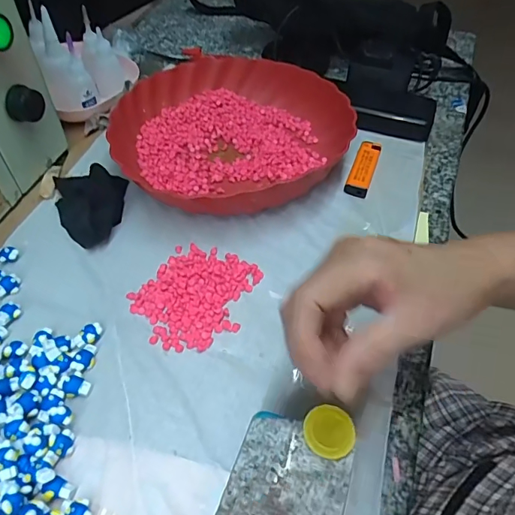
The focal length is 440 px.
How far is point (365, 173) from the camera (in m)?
0.45
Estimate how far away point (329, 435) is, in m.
0.25
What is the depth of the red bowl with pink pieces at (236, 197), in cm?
47.1
